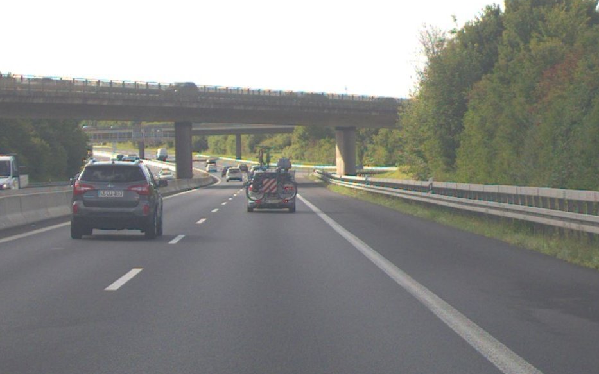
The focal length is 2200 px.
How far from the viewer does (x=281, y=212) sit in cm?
7849

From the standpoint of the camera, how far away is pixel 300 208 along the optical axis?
257 feet

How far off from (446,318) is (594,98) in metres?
45.9

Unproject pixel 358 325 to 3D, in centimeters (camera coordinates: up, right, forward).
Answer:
(-134, 57, 2132)

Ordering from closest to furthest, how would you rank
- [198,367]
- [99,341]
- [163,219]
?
1. [198,367]
2. [99,341]
3. [163,219]

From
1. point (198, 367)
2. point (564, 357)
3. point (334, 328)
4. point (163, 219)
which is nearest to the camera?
point (198, 367)

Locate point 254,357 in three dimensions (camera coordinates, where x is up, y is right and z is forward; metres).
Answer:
(-1.38, -0.37, 17.97)

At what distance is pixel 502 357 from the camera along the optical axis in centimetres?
1792

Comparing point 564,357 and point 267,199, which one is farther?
point 267,199

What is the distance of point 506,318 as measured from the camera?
888 inches

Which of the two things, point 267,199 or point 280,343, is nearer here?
point 280,343

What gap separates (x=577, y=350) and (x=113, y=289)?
970 cm

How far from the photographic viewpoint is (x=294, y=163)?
262ft

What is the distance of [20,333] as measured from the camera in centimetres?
1998

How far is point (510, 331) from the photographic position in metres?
20.5

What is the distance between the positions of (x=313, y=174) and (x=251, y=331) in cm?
5830

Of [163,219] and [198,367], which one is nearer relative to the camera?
[198,367]

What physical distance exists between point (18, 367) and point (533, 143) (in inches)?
2514

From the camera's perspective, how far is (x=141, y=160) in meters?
46.3

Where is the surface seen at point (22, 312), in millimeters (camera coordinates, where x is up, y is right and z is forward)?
(-1310, -2898, 23003)

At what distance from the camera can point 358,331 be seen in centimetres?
2019

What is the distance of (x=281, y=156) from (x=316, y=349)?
202ft

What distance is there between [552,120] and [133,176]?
35756 mm
